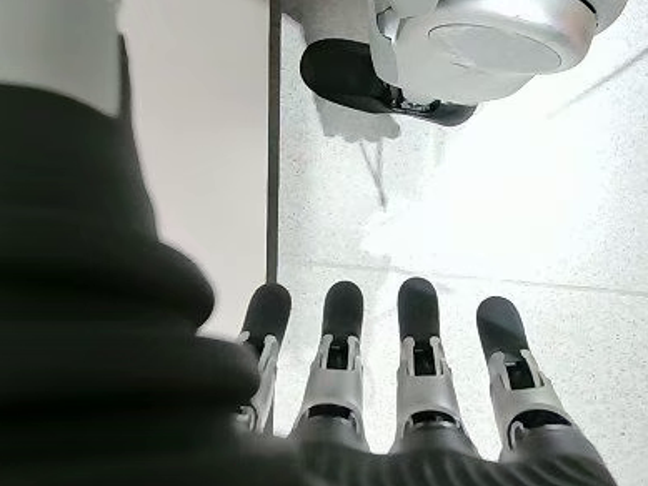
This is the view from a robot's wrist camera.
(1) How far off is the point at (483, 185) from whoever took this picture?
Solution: 20.9 in
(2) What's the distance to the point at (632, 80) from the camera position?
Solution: 19.2 in
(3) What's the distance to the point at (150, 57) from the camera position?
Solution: 11.2 in
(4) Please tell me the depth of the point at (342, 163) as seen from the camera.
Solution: 21.6 in
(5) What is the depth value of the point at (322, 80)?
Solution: 20.3 in
